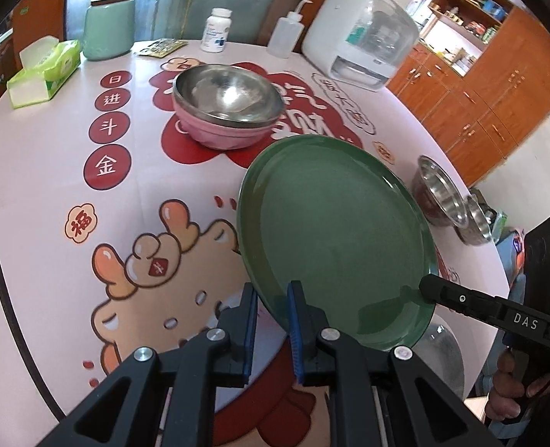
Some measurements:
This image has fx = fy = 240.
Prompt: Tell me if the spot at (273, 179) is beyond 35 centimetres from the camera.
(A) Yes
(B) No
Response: B

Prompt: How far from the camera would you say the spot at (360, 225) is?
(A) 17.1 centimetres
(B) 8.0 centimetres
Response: A

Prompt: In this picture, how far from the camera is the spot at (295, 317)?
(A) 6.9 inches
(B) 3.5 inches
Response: B

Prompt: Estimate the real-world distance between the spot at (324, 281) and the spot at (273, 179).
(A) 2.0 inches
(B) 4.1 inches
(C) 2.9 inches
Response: C

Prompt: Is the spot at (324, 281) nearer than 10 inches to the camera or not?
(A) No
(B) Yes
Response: B

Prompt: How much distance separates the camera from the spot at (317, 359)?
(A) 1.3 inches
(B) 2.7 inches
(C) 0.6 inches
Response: B

